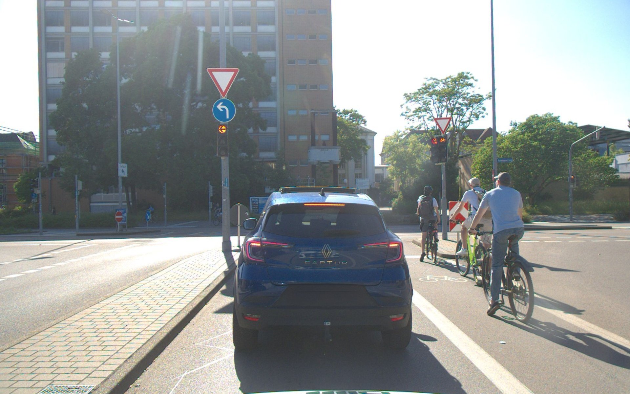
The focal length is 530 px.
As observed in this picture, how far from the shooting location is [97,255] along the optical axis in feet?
50.2

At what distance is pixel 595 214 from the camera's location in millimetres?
42101

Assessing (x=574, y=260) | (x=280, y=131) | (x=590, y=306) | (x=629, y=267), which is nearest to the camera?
(x=590, y=306)

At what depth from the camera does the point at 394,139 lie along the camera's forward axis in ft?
259

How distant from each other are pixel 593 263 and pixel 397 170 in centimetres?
6805

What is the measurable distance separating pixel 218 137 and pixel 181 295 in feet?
159

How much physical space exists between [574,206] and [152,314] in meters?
45.2

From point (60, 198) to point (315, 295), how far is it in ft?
227

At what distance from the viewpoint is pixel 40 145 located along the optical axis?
77388 mm

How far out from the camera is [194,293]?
25.5ft

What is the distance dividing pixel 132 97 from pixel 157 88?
2621 millimetres

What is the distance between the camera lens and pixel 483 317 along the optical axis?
269 inches

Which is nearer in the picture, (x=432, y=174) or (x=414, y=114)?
(x=432, y=174)

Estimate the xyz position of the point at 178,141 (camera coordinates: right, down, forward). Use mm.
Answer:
(-13427, -4749, 50387)

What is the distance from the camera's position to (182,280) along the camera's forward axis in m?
8.84

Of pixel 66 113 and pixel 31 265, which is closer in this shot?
pixel 31 265

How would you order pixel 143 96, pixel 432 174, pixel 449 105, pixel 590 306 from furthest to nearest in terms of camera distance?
1. pixel 449 105
2. pixel 143 96
3. pixel 432 174
4. pixel 590 306

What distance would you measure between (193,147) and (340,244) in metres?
50.2

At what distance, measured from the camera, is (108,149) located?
161ft

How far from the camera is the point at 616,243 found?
613 inches

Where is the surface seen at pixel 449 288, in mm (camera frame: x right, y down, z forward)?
(2167, 1512, 8906)

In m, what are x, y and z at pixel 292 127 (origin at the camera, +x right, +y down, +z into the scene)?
(-4.14, -9.54, 79.56)

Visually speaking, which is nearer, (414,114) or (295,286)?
(295,286)
